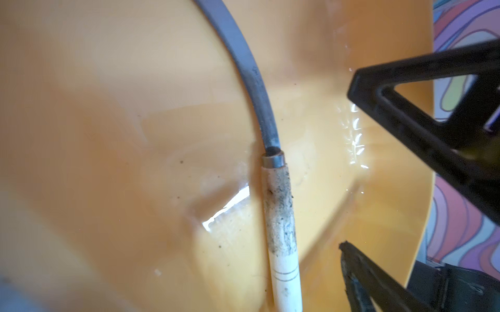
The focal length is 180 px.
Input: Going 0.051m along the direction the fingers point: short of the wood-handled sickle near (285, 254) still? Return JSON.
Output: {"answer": false}
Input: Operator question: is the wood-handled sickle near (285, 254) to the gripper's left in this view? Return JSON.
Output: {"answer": false}
